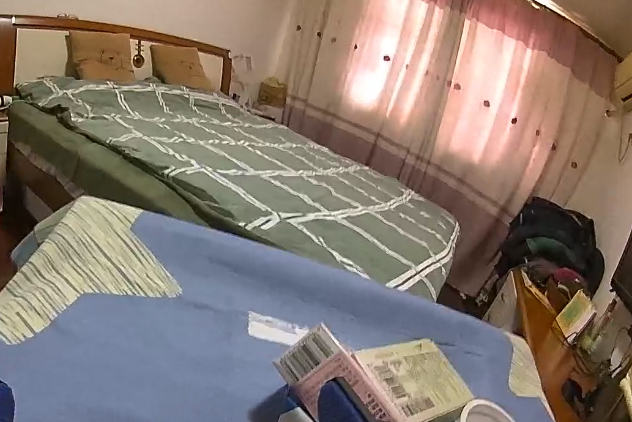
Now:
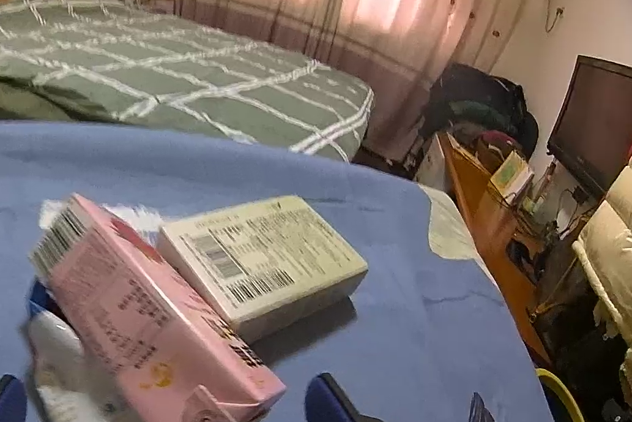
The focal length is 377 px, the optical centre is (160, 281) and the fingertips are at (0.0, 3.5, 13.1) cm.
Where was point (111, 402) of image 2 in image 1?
out of view
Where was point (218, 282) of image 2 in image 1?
[393, 400]
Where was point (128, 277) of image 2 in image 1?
[366, 392]
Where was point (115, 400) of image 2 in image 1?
out of view
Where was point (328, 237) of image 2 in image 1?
[451, 375]
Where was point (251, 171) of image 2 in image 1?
[393, 313]
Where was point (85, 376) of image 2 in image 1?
out of view
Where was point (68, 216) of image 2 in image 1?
[316, 339]
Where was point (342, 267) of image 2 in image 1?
[459, 398]
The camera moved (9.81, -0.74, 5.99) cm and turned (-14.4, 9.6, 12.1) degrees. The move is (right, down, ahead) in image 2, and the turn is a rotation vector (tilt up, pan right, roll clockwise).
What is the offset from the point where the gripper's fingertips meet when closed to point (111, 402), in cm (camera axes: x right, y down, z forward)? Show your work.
Same point in image 1: out of view, so can't triangulate
Depth by eye ≈ 14.2 cm
Right of the camera ≈ -2.0 cm
Down from the camera ≈ 4.8 cm
From the fingertips = (right, down, depth) - fingertips = (-2.0, 4.8, 14.2) - (0.0, 3.5, 13.1) = (-2.0, 1.3, 1.1) cm
Between the fingers? maybe
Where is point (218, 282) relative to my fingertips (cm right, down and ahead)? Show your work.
Same point in image 1: (393, 400)
Lens distortion: too large to triangulate
Depth by eye ≈ 18.3 cm
Right of the camera = (x - centre x) · depth / focal length = (218 - 160) · 18.3 / 377 = 2.8 cm
Down from the camera = (y - centre y) · depth / focal length = (282 - 281) · 18.3 / 377 = 0.0 cm
From the fingertips = (right, down, depth) - fingertips = (2.8, 0.0, 18.3) - (0.0, 3.5, 13.1) = (2.8, -3.5, 5.2) cm
Between the fingers? no
